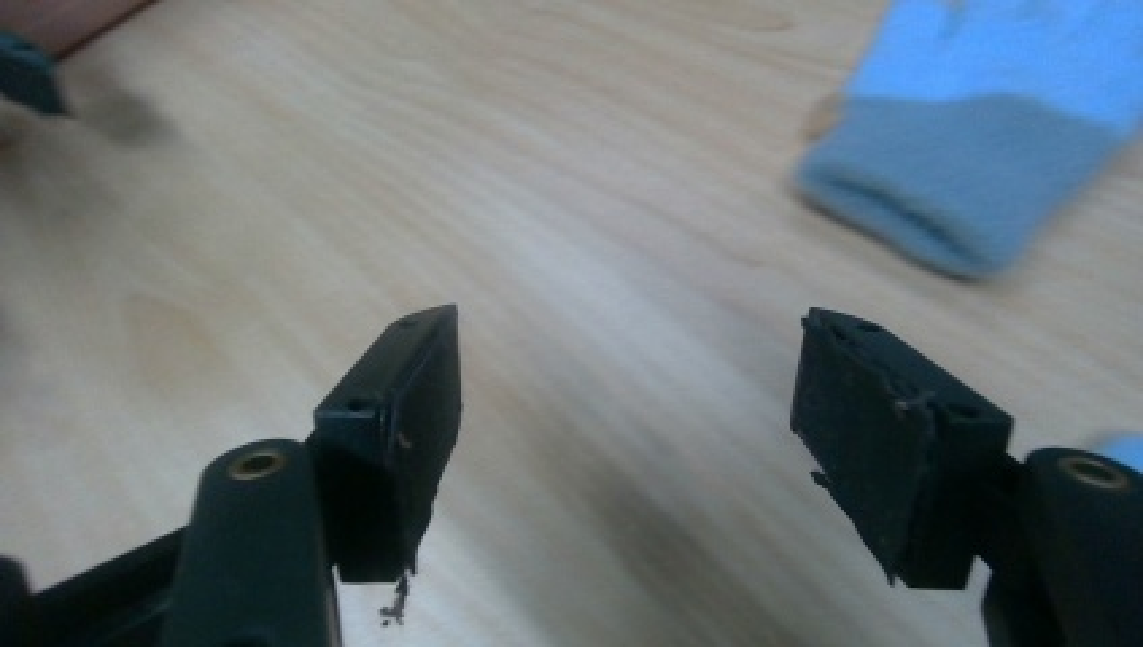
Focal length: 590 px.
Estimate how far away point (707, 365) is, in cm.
15.2
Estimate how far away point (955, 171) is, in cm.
14.9
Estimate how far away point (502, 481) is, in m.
0.144
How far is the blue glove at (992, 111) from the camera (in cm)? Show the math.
Physical size ≈ 7.5 cm
Edge pixels: (875, 45), (1097, 172)
Size in the image = √((1097 − 875)² + (172 − 45)²) = 256 px
Distance from the camera = focal length × physical size ÷ size in the image = 590 × 7.5 ÷ 256 = 17.3 cm
